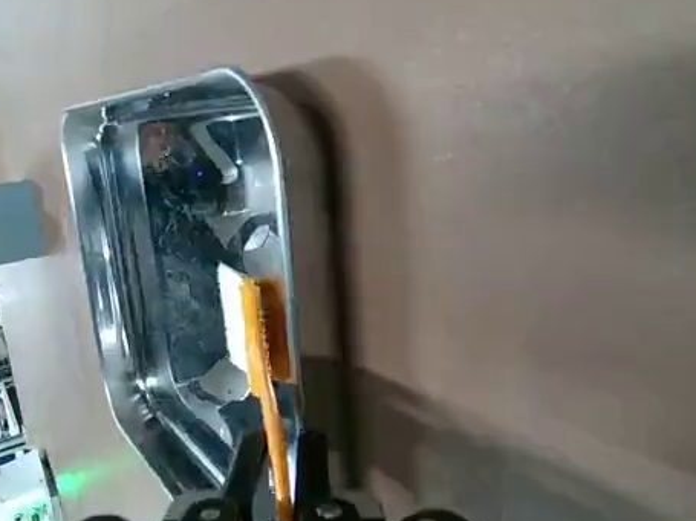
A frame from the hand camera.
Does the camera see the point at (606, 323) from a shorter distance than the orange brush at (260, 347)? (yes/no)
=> yes
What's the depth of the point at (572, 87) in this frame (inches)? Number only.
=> 4.2
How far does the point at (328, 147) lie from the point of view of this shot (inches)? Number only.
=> 6.7
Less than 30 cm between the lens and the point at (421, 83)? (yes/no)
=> yes
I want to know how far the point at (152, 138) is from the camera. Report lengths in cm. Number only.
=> 28.4
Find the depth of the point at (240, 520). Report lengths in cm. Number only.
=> 11.0
